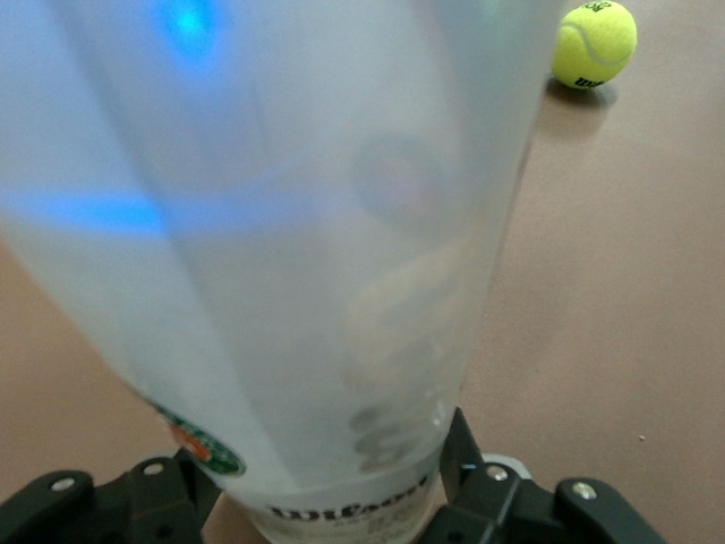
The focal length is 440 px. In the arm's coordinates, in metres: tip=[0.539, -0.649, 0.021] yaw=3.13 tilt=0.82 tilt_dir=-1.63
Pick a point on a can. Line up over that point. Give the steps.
Can: pixel (306, 260)
Going straight down, the gripper lands at: (339, 464)
Gap right in the picture ≈ -0.003 m
Gap up in the picture ≈ -0.023 m (measured in the arm's xy plane; from this camera angle, the point appears above the landing spot)
Picture right, in the arm's axes = (cos(yaw), sin(yaw)) = (cos(3.13), sin(3.13)) = (-1.000, 0.012)
Picture up, in the arm's axes = (-sin(yaw), cos(yaw)) = (-0.012, -1.000)
Move = gap right * picture right + gap up * picture up = -0.003 * (-1.000, 0.012) + (-0.023) * (-0.012, -1.000) = (0.003, 0.023) m
New position = tip + move = (0.539, -0.649) + (0.003, 0.023) = (0.542, -0.626) m
Length of the move = sqrt(0.003^2 + 0.023^2) = 0.023 m
Lined up to begin with (within 0.02 m)? 0.023 >= 0.02, so no
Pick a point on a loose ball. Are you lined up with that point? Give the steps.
Loose ball: pixel (595, 43)
Going straight down, the gripper lands at: (339, 464)
Gap right in the picture ≈ 0.197 m
Gap up in the picture ≈ 0.309 m
Picture right, in the arm's axes = (cos(yaw), sin(yaw)) = (cos(3.13), sin(3.13)) = (-1.000, 0.012)
Picture up, in the arm's axes = (-sin(yaw), cos(yaw)) = (-0.012, -1.000)
Move = gap right * picture right + gap up * picture up = 0.197 * (-1.000, 0.012) + 0.309 * (-0.012, -1.000) = (-0.201, -0.307) m
New position = tip + move = (0.539, -0.649) + (-0.201, -0.307) = (0.338, -0.956) m
Length of the move = sqrt((-0.201)^2 + (-0.307)^2) = 0.367 m
Lined up (within 0.02 m)? 0.367 >= 0.02, so no
